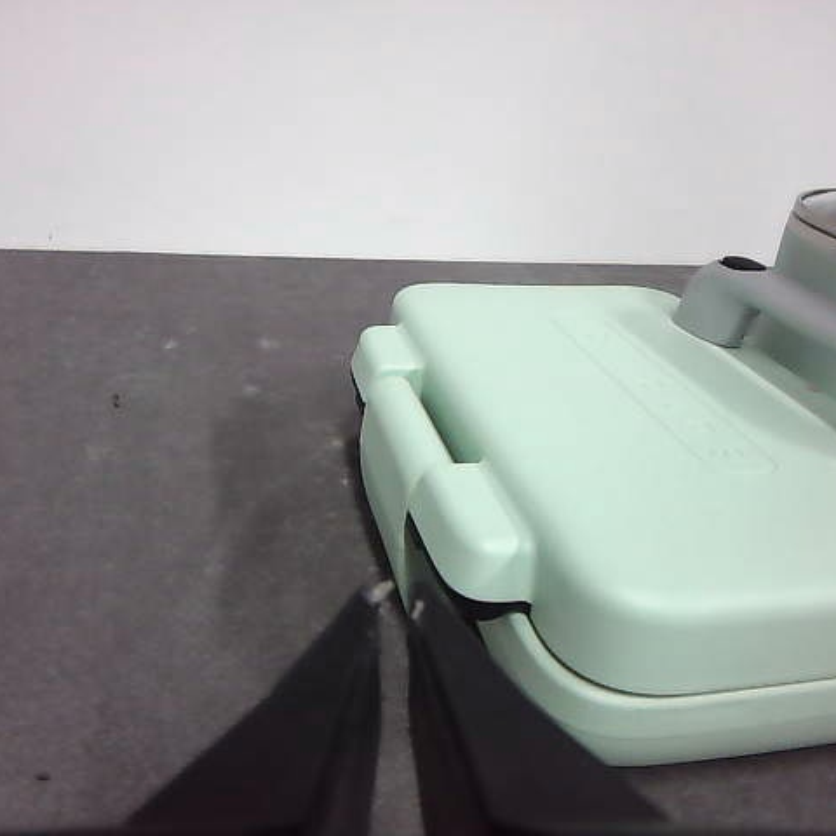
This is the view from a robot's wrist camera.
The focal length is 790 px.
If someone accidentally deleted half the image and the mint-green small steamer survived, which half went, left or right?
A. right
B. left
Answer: B. left
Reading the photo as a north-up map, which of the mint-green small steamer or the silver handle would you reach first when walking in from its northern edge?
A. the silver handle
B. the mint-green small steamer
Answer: A. the silver handle
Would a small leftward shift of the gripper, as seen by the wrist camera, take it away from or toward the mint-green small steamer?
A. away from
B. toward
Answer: A. away from
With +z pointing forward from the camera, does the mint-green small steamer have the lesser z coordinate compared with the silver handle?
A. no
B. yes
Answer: B. yes
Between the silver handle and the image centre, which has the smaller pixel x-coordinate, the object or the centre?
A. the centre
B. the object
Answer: A. the centre
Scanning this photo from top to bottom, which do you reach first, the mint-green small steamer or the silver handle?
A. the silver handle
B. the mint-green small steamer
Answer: A. the silver handle
